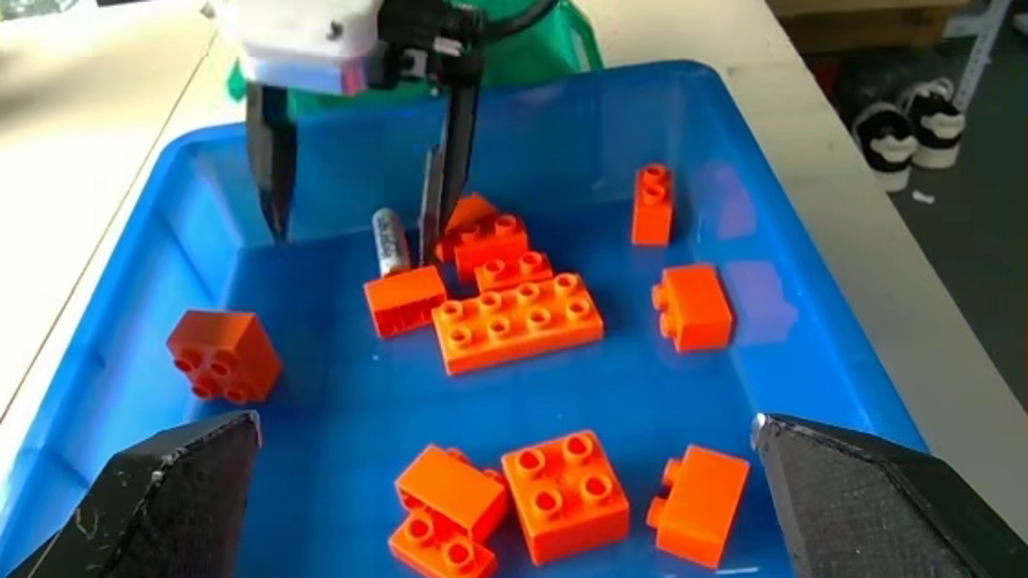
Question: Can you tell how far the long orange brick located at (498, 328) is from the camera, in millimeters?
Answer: 270mm.

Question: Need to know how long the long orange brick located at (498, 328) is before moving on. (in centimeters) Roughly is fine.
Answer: 6cm.

